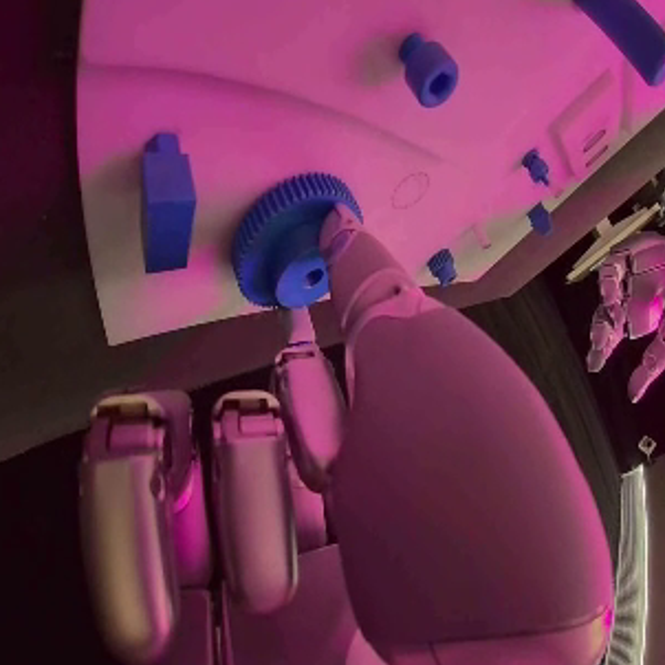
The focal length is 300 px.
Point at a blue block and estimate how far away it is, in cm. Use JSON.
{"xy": [168, 199], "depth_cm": 5.9}
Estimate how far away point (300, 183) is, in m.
0.108
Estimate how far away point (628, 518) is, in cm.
186.9
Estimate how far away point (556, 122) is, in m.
0.151
